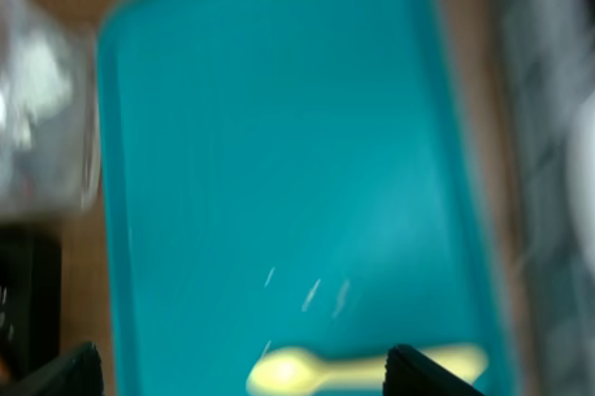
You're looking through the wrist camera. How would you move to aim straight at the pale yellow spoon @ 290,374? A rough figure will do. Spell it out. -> Right by four centimetres, then down by seventeen centimetres
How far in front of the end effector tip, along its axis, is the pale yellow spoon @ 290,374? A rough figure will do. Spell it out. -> Sixteen centimetres
